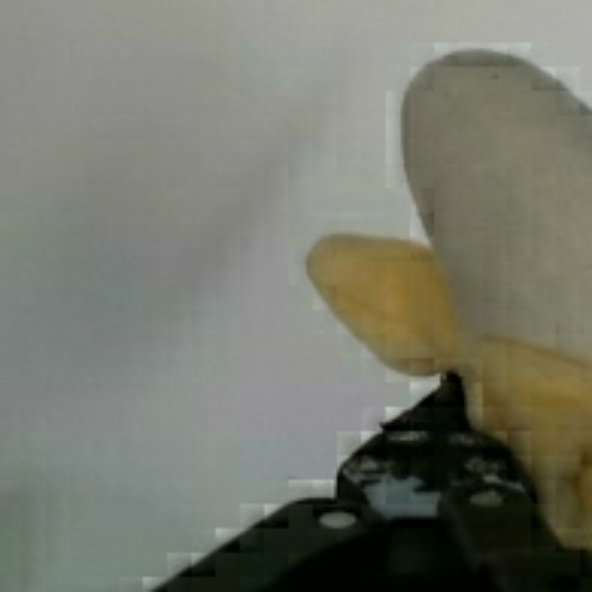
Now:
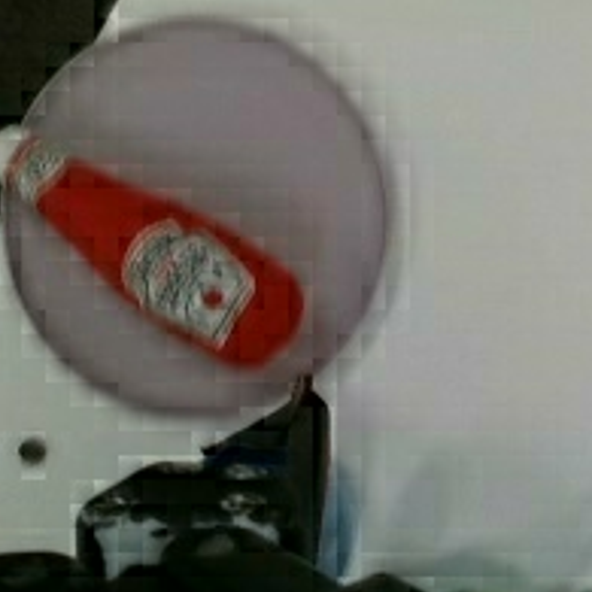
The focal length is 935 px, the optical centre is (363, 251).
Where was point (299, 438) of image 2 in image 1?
on the gripper
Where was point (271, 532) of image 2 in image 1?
on the gripper
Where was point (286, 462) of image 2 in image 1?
on the gripper
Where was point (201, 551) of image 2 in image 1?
on the gripper
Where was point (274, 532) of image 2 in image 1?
on the gripper
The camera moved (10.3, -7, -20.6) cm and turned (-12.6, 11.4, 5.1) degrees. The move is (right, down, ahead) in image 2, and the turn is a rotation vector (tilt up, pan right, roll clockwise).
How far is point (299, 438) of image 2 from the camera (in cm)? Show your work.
In image 1: it moves with the camera, so can't triangulate
Depth ≈ 13.4 cm
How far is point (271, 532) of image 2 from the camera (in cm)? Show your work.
In image 1: it moves with the camera, so can't triangulate
Depth ≈ 11.0 cm
